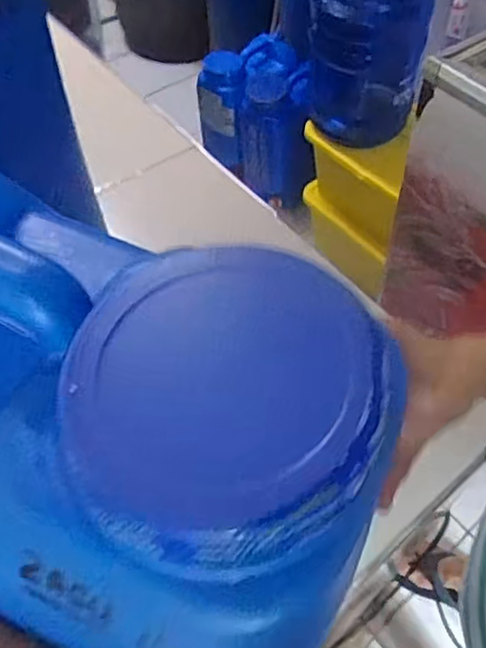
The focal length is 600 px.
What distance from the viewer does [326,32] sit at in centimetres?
123.6

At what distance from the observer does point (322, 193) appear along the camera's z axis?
1777 millimetres

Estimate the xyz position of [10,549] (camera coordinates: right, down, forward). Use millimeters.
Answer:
(-85, 82, 246)

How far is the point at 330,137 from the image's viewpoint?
1.61 metres

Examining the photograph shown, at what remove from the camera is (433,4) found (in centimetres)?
132.1

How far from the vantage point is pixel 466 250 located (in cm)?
115.6

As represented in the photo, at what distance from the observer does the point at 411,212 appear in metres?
1.28

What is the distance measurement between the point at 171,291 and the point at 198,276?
0.040 feet

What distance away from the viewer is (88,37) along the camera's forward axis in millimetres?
2137

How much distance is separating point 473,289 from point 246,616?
3.635 ft

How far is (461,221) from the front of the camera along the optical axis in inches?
44.21

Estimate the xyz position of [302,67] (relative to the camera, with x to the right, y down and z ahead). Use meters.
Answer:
(0.205, -0.859, 1.897)

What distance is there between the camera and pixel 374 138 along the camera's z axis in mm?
1581

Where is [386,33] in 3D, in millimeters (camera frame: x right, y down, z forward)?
(320, -647, 1239)
